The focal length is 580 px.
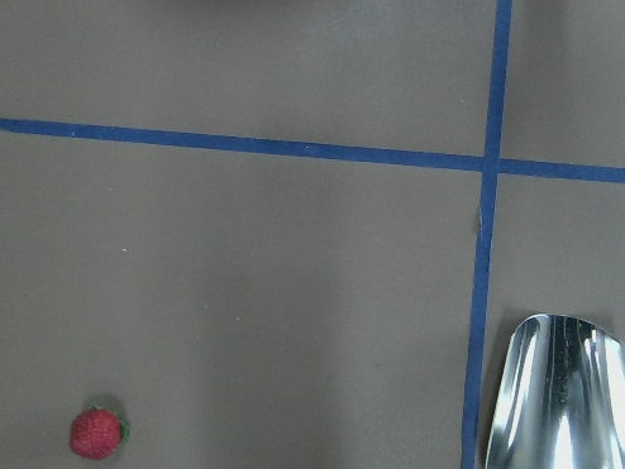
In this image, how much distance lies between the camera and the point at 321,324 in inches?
15.41

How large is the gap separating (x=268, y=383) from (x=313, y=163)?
15.0 centimetres

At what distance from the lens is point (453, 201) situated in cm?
38.5

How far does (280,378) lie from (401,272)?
10.7 cm

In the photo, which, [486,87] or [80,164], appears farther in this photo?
[80,164]

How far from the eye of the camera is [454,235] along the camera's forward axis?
38.5 cm

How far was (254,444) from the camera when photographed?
39.3 cm

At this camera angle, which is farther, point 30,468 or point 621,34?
point 30,468

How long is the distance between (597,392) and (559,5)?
0.254m

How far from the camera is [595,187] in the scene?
0.376m

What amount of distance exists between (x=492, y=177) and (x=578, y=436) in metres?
0.170

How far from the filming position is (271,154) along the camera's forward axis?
1.309 ft

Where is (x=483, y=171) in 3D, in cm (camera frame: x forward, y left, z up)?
(38.4, -11.4, 4.2)

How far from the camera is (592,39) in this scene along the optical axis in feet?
1.246

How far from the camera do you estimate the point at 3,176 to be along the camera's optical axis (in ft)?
1.367

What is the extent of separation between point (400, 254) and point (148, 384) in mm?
190

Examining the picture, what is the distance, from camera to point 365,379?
38.7 centimetres

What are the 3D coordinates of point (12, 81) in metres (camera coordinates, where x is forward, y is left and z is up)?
(0.419, 0.213, 0.109)

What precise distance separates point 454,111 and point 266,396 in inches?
8.97

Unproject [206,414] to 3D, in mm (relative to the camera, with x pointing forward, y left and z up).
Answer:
(397, 70, -119)
